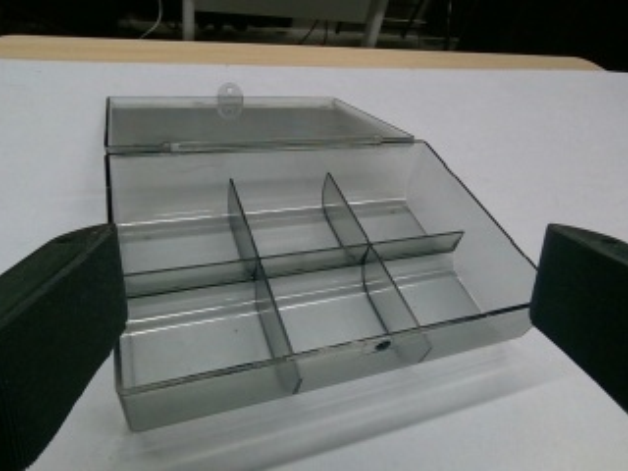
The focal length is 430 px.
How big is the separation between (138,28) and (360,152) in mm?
1636

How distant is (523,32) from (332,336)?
1546 mm

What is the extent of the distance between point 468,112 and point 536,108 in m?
0.094

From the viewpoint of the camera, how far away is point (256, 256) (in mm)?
197

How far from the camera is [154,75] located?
0.347 meters

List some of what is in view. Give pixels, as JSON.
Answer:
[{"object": "clear compartment box", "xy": [297, 285]}]

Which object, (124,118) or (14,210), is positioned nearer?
(14,210)

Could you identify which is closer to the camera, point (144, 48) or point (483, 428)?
point (483, 428)

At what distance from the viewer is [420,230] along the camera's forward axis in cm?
27.0

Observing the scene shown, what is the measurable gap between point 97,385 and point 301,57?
0.398 meters

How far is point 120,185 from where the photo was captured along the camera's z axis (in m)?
0.218

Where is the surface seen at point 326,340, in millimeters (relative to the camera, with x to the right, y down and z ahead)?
(6, 50, 202)

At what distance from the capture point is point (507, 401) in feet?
0.650

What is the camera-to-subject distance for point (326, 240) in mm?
249

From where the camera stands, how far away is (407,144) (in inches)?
10.26

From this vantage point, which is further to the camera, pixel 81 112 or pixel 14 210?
pixel 81 112

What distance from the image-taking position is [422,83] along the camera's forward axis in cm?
43.5

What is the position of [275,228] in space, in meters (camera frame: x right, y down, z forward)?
(-0.022, -0.004, 0.246)
